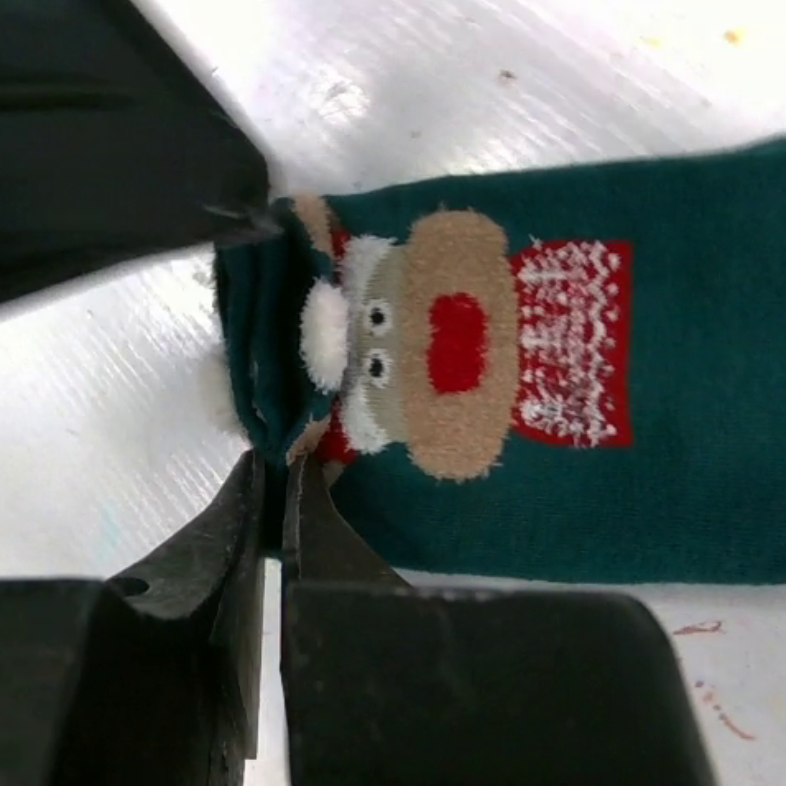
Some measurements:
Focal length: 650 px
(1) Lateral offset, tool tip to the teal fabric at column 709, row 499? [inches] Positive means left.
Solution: -3.1
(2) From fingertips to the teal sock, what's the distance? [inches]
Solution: 2.4
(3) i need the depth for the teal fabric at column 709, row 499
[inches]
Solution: 4.6
